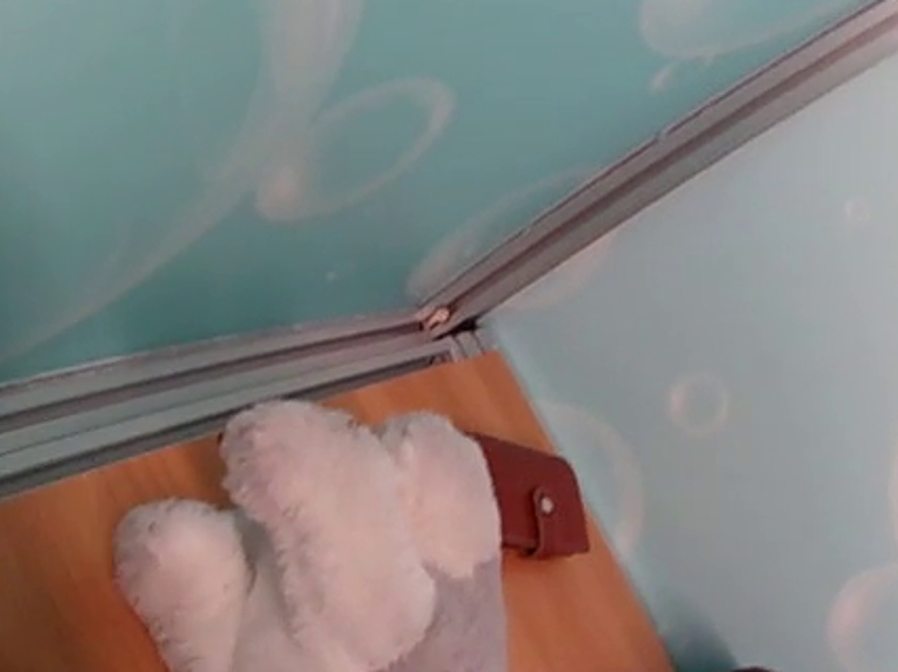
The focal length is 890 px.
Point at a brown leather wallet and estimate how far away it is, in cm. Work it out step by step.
Position in the image: (536, 485)
Edges: (519, 444), (553, 558)
Size in pixels = √((553 - 519)² + (558 - 444)²) = 119 px
Real size ≈ 7.7 cm
Distance = focal length · real size / size in pixels = 890 · 7.7 / 119 = 57.6 cm
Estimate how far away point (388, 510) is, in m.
0.294
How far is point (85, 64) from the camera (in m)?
0.217
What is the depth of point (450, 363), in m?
0.628
